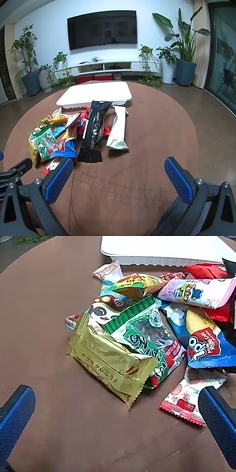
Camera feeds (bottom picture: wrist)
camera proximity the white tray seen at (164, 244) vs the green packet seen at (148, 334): green packet
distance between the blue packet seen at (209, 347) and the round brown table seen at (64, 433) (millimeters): 165
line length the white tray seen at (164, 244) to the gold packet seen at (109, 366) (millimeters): 409
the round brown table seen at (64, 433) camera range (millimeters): 174
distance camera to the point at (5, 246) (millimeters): 1618
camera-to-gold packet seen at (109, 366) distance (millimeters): 192
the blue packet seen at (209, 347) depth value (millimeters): 188
